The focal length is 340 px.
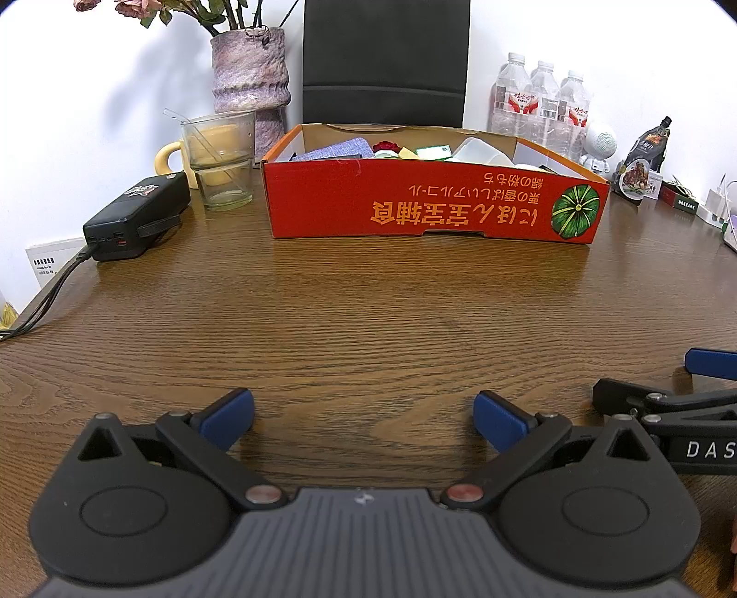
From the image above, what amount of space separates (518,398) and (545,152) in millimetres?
358

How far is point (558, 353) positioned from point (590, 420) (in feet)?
0.159

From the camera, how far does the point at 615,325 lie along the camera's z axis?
0.198 meters

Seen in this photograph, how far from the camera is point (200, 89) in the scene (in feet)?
1.629

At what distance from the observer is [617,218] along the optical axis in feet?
1.263

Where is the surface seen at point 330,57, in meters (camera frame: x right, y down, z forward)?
(-0.053, -0.367, 0.401)

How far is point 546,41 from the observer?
431 mm

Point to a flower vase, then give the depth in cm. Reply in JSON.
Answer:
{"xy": [251, 78], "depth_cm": 40.5}

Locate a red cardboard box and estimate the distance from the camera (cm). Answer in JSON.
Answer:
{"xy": [433, 207], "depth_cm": 26.8}

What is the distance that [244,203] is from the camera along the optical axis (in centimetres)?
34.7

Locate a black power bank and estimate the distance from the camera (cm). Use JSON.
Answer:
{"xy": [138, 216], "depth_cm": 25.0}

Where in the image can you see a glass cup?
[221,161]

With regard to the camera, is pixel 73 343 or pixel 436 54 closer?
pixel 73 343

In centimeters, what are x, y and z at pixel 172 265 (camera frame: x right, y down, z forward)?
(-16.0, -3.7, 25.0)

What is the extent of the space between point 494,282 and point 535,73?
1.739ft

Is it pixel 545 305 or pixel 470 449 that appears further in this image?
pixel 545 305

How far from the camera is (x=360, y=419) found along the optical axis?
146 mm

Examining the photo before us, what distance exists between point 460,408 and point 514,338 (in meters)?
0.063

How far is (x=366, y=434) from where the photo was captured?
14.0cm

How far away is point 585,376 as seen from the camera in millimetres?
163

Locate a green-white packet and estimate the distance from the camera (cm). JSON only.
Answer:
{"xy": [433, 151], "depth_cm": 37.8}

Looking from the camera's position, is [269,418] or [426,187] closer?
[269,418]

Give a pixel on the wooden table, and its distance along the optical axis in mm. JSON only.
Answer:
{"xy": [369, 322], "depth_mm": 198}
